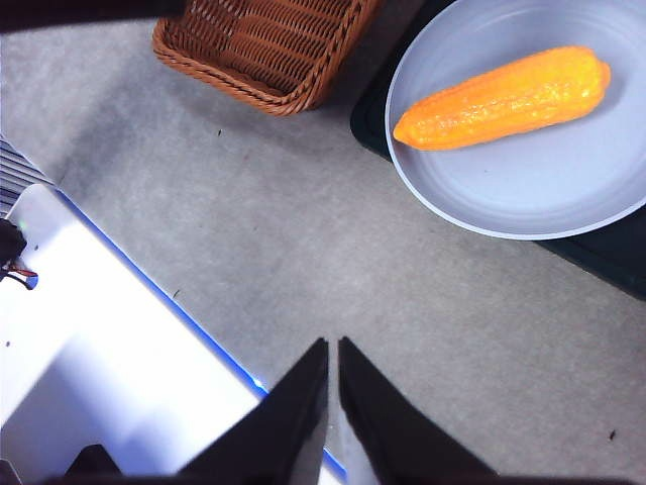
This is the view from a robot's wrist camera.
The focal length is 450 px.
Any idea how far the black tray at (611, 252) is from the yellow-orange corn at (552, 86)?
11.1 cm
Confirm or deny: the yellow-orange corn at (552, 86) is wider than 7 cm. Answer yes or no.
no
